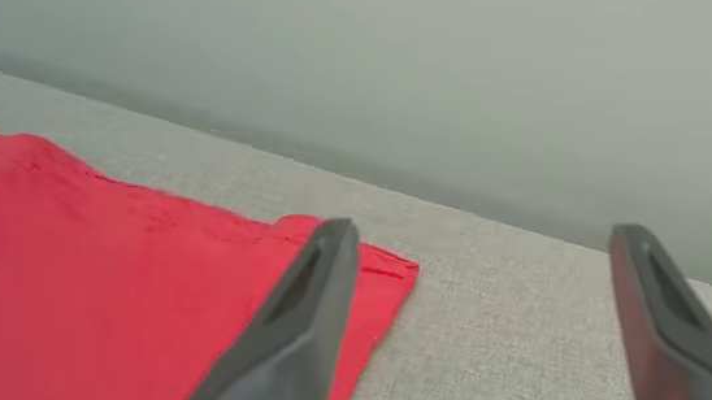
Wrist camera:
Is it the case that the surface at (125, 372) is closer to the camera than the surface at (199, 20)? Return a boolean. True
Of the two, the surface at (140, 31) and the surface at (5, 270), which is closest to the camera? The surface at (5, 270)
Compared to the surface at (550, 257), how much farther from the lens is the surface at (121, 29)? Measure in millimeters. 303 mm
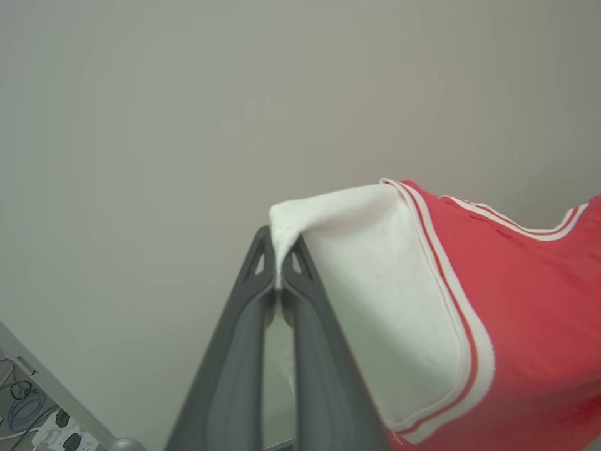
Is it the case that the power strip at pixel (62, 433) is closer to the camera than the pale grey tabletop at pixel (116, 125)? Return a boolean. False
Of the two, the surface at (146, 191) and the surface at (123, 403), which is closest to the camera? The surface at (146, 191)
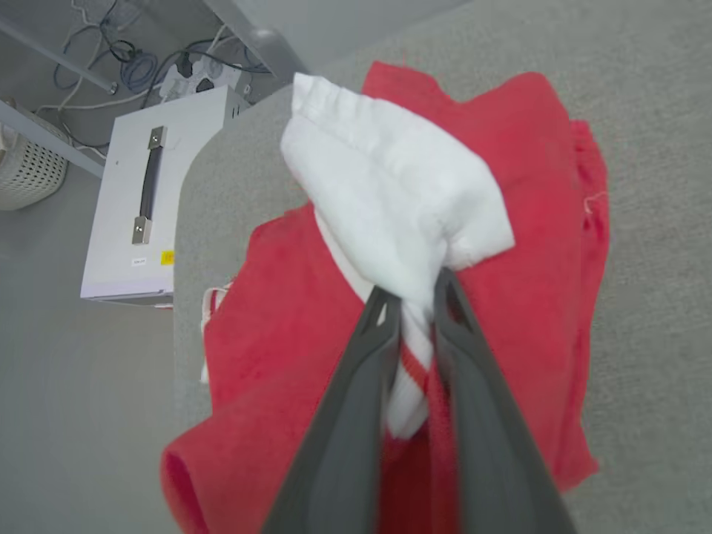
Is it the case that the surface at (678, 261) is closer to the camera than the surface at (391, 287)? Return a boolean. False
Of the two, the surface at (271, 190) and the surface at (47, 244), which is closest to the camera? The surface at (271, 190)
